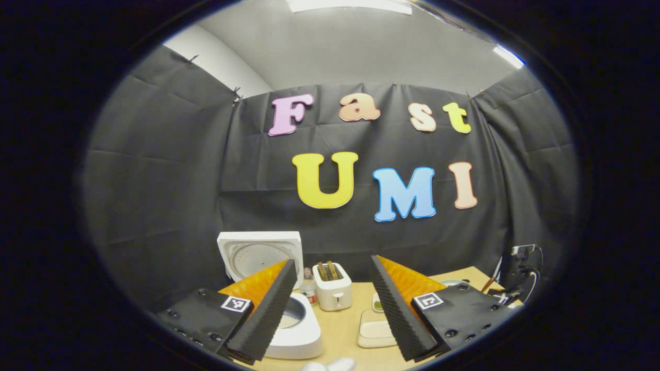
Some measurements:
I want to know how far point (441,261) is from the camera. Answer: Depth: 74.9 cm.
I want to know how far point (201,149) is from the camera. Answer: Depth: 81.7 cm.
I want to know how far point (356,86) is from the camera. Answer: Depth: 98.8 cm.
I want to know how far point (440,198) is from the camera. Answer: Depth: 80.1 cm.
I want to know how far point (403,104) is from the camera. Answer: Depth: 90.7 cm.
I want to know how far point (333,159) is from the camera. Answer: Depth: 92.8 cm.
